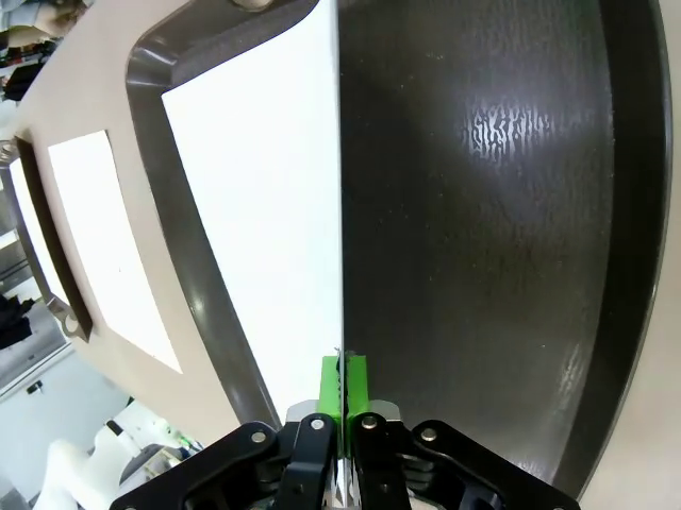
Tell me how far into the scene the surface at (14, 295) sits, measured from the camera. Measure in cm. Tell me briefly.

The range from the camera to the surface at (14, 295) is 280.3 cm.

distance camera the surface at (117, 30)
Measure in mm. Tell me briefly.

The distance from the camera to the surface at (117, 30) is 235 mm.

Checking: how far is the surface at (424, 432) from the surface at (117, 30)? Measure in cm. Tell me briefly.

Taking depth into account, the surface at (424, 432) and the surface at (117, 30) are 34.6 cm apart.

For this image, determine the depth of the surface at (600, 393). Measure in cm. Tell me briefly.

Measured from the camera, the surface at (600, 393) is 15.1 cm away.

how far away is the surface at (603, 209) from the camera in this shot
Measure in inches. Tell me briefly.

From the viewpoint of this photo, the surface at (603, 209) is 5.0 in away.

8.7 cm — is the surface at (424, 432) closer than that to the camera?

No

